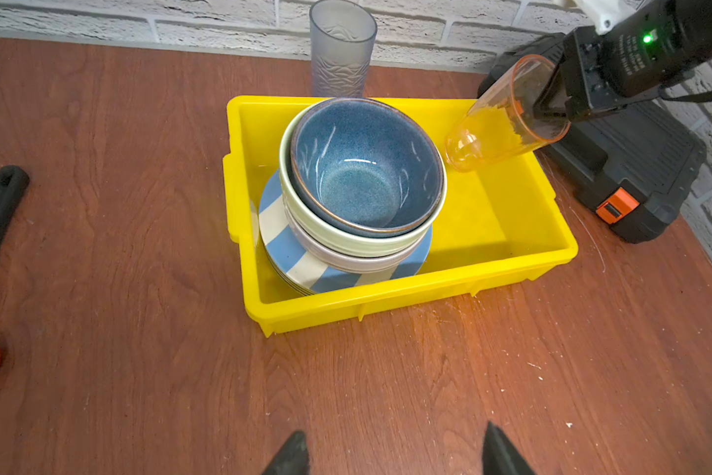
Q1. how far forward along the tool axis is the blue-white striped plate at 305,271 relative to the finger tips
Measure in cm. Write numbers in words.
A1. twenty-four centimetres

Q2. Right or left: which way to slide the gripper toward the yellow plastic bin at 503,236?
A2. right

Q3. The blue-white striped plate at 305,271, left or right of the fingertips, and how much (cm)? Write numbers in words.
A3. left nine centimetres

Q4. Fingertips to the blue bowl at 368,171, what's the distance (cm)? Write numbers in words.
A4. thirty centimetres

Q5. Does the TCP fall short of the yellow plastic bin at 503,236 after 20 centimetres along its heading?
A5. yes

